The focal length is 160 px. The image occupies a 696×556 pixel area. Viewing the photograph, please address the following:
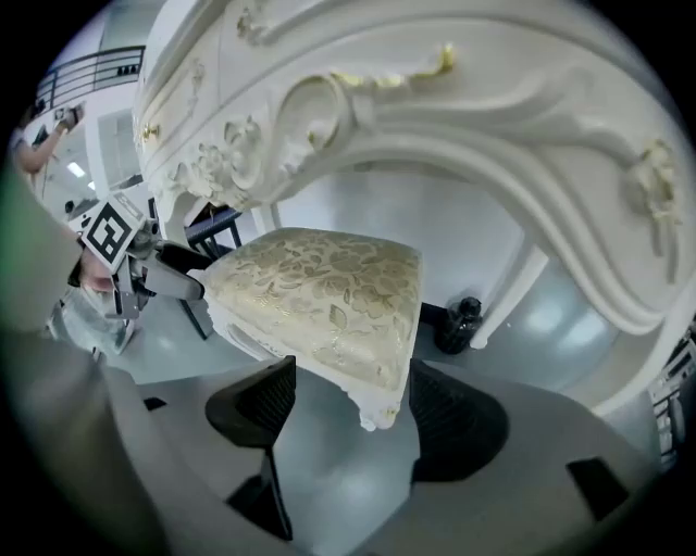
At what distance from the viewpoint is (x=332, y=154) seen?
0.067 m

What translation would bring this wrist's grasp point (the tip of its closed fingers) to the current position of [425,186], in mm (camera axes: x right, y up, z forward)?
(204, 297, 270)

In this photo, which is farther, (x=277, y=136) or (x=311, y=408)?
(x=311, y=408)

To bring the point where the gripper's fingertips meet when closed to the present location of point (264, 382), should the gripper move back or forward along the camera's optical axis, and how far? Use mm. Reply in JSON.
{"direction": "back", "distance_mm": 46}

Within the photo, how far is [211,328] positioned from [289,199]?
66.2 centimetres

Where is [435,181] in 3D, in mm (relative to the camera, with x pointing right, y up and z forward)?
(218, 250, 359)

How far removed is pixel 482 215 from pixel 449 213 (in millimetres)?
89

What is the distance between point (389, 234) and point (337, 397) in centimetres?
53.5

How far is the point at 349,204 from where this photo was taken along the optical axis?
50.6 centimetres

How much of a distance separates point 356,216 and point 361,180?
0.117 meters

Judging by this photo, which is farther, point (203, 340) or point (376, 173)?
point (203, 340)

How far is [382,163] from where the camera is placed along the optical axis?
38.9 centimetres

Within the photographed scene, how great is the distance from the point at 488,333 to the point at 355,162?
0.647 meters

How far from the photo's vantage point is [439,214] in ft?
1.321

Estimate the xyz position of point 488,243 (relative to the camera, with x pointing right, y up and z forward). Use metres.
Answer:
(0.389, 0.099, 0.377)

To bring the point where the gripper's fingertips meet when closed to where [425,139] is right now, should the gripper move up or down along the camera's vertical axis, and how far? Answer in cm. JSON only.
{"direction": "up", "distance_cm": 10.3}

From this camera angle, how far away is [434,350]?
54.1cm

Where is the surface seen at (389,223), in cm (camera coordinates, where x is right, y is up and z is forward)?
(12.1, 17.2, 48.6)

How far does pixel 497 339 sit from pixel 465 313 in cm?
31.7

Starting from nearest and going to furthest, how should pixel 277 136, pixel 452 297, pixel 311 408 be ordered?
pixel 277 136, pixel 311 408, pixel 452 297

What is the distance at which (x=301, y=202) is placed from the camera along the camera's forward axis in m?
0.581

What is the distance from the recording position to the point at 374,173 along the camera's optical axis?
0.415m

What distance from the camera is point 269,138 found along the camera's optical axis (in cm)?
7.0

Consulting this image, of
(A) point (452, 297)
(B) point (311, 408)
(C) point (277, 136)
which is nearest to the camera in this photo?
(C) point (277, 136)

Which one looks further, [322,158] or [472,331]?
[472,331]

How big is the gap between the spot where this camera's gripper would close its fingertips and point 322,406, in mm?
453

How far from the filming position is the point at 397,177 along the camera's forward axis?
396 mm
